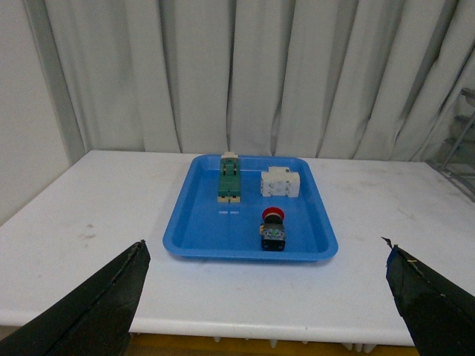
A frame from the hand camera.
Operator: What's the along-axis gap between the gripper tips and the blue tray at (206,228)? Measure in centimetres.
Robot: Roughly 32.6 centimetres
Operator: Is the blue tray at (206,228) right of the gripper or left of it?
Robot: Left
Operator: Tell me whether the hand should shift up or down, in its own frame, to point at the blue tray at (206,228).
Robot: Down
